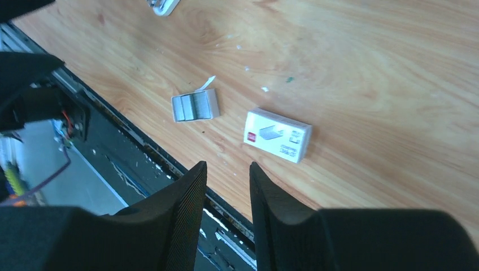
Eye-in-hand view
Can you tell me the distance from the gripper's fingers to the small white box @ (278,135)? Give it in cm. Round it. 7
